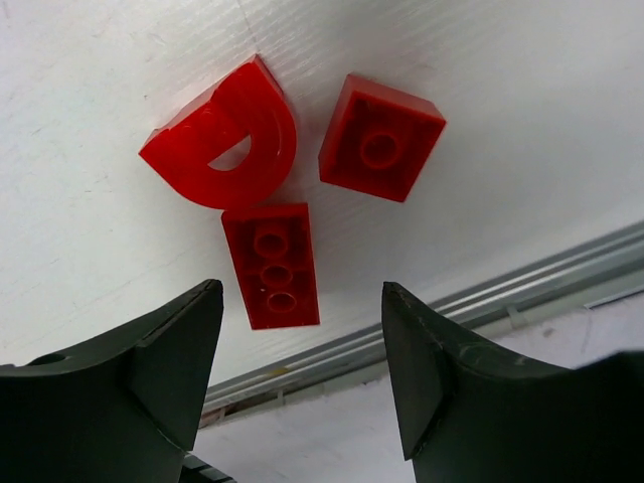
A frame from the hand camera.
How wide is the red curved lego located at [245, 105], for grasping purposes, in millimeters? ~48 mm.
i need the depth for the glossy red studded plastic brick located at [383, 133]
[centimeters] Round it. ~13 cm.
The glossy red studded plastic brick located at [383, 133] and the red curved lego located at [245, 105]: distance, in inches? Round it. ~2 in.
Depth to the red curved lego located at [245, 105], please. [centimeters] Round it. ~13 cm.
